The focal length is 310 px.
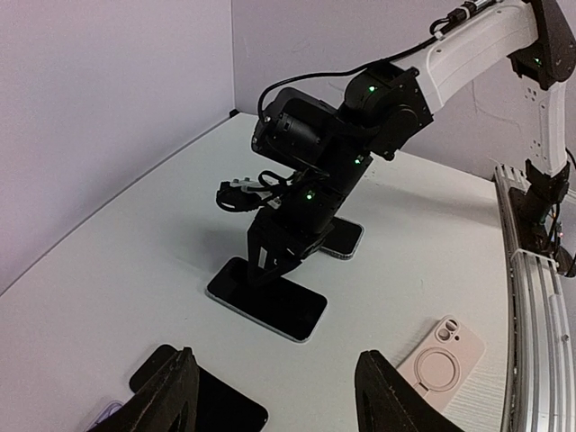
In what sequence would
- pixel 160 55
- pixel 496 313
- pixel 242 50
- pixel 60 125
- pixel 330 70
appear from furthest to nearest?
1. pixel 242 50
2. pixel 330 70
3. pixel 160 55
4. pixel 60 125
5. pixel 496 313

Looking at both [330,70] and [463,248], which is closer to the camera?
[463,248]

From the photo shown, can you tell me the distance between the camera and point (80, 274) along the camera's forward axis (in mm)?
396

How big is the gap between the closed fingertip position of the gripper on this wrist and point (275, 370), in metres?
0.245

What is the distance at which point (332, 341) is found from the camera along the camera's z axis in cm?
33.3

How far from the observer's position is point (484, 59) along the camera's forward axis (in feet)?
0.769

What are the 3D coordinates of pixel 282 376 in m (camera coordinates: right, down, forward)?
(0.003, 0.180, 0.300)

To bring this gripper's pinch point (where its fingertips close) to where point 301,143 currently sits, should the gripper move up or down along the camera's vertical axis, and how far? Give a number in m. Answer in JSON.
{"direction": "up", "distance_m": 0.113}

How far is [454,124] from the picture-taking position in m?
0.620

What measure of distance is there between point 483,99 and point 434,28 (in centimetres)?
41.7

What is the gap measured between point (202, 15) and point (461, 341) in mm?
809

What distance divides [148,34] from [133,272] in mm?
456

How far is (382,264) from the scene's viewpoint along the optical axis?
0.424 m

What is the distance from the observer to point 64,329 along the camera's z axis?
32.1 centimetres

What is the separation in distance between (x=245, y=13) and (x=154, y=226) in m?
0.600

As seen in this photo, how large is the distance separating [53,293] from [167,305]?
0.195 metres

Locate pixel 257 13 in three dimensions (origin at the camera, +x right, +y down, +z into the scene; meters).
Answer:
(-0.056, -0.511, 0.682)

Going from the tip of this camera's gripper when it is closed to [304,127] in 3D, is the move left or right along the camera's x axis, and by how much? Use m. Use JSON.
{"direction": "right", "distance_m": 0.023}

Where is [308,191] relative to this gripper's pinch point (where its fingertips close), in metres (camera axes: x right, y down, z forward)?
(0.030, -0.073, 0.217)

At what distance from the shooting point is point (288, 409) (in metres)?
0.270

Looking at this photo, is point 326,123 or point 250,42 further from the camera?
point 250,42

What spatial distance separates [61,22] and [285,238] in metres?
0.479

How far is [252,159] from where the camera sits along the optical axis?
642 mm

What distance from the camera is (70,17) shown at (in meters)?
0.344

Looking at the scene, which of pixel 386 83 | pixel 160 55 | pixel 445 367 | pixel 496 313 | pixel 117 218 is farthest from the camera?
pixel 160 55

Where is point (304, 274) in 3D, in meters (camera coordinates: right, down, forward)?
(0.035, 0.087, 0.412)

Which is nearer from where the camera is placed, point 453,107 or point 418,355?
point 418,355
